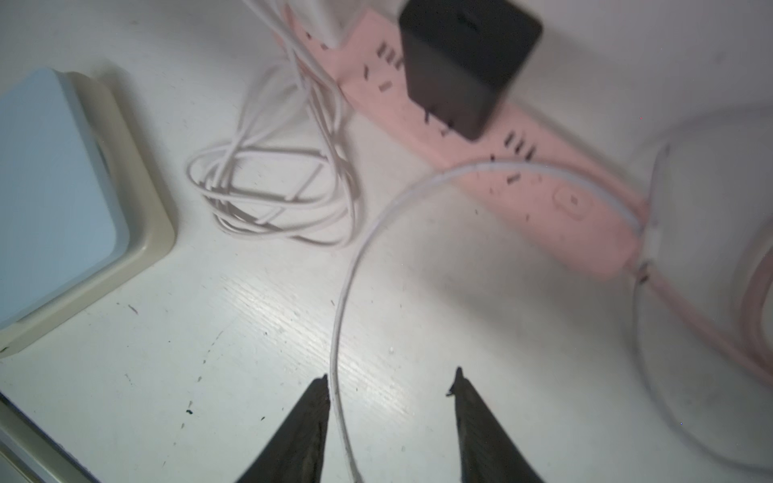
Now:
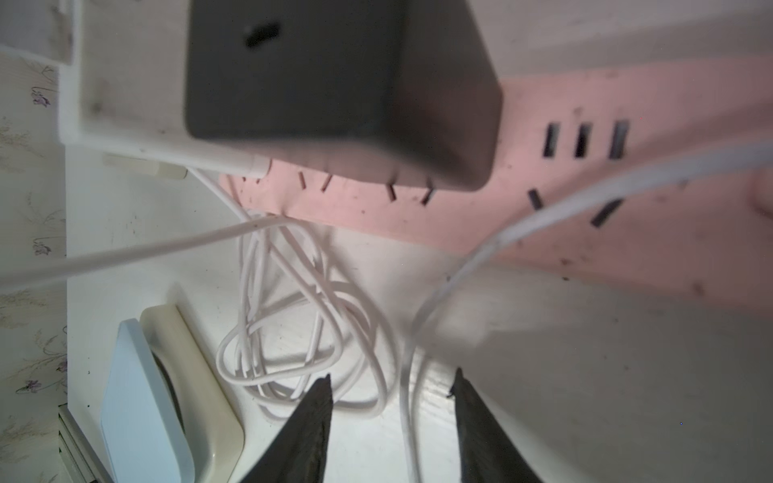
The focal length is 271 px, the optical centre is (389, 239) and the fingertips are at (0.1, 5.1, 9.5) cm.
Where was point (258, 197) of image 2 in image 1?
[318, 59]
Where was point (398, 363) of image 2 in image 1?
[363, 225]
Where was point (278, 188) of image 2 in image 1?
[342, 64]
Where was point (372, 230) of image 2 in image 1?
[402, 133]
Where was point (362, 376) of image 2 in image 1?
[333, 225]
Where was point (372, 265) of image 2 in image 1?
[372, 157]
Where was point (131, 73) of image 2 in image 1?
out of view
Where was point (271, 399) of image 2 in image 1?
[231, 216]
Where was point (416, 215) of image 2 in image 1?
[435, 138]
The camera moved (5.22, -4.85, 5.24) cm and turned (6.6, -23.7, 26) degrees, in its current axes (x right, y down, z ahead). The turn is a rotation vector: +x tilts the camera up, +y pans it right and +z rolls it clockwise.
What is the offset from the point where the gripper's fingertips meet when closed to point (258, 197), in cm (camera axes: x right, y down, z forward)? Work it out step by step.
In image 1: (318, 59)
Lens distortion: small
With the camera's turn undone = (318, 59) rotated by (-6.6, 23.7, -26) degrees = (373, 130)
Parallax in x = 373 - 258 = 115 px
Pixels from centre = 373 - 389 = -16 px
Depth = (focal length * move right - pixels from centre * move ahead) / parallax = (271 * 5.22 - (-16) * 5.24) / 115 = (1414.62 - (-83.84)) / 115 = 1498.46 / 115 = 13.0 cm
Right of the camera = (x - centre x) * depth / focal length = (258 - 389) * 13.0 / 271 = -6.3 cm
Down from the camera = (y - centre y) * depth / focal length = (197 - 239) * 13.0 / 271 = -2.0 cm
Offset = (right, down, depth) - fingertips = (-6.3, -2.0, 13.0) - (0.1, 5.1, 9.5) = (-6.4, -7.1, 3.5) cm
Would closing now pinch that exact spot? no
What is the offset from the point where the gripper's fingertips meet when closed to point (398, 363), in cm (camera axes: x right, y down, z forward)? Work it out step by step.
In image 1: (363, 225)
Lens distortion: small
With the camera's turn undone = (363, 225) rotated by (-6.6, 23.7, -26) degrees = (478, 243)
Parallax in y = 243 - 363 = -120 px
Pixels from centre = 243 - 239 = 4 px
Depth = (focal length * move down - pixels from centre * move ahead) / parallax = (271 * (-4.85) - 4 * 5.24) / (-120) = (-1314.35 - 20.96) / (-120) = -1335.31 / (-120) = 11.1 cm
Right of the camera ~ 0.4 cm
Down from the camera ~ 4.7 cm
Offset = (right, down, depth) - fingertips = (0.4, 4.7, 11.1) - (0.1, 5.1, 9.5) = (0.3, -0.4, 1.6) cm
Would closing now pinch that exact spot? no
